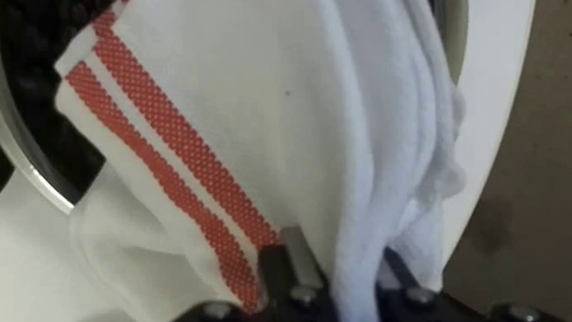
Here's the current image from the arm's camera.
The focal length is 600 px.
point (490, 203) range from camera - 46.9 in.
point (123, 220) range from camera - 8.2 in.
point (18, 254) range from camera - 14.1 in.
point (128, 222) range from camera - 8.2 in.
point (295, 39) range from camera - 6.2 in.
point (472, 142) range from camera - 13.5 in.
